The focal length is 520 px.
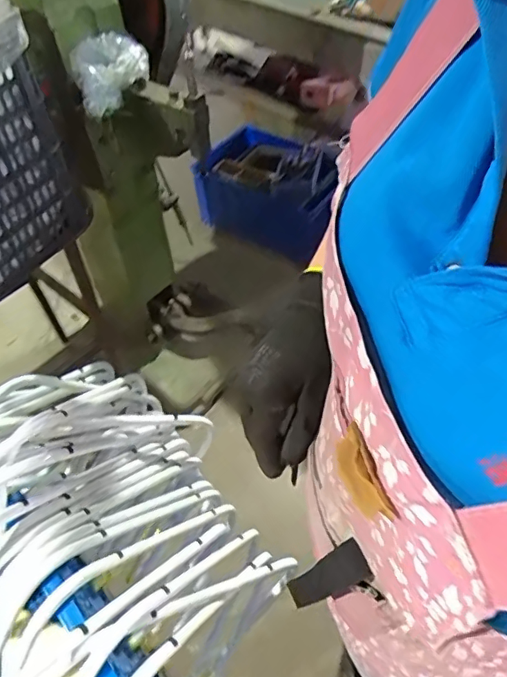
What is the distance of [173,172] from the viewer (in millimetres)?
2068

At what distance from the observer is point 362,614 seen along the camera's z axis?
0.501 m

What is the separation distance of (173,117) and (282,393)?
755mm

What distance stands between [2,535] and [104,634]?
18.8cm

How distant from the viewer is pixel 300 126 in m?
2.579

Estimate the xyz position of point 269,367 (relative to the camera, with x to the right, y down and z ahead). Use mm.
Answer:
(13, 23, 406)

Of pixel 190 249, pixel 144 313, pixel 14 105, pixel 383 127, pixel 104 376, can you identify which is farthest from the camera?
pixel 190 249

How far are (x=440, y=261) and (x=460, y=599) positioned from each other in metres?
0.143

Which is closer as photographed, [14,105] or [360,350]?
[360,350]

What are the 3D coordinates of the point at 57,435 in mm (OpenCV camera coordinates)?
(-319, 158, 845)

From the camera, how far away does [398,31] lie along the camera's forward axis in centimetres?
36.3

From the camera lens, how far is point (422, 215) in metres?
0.224

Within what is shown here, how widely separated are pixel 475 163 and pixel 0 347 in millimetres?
1949

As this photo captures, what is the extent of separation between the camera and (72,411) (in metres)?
0.804

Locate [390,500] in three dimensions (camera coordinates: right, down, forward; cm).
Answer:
(6.4, 7.6, 24.3)

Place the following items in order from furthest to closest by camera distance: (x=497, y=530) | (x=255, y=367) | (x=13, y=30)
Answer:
(x=13, y=30), (x=255, y=367), (x=497, y=530)

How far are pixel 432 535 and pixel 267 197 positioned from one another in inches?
83.75

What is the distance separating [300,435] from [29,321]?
166.9cm

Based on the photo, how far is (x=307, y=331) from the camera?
407 millimetres

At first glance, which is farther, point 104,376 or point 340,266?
point 104,376

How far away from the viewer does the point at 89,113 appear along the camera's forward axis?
103.4 cm

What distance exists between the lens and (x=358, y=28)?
127.1 centimetres

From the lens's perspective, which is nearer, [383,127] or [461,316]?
[461,316]
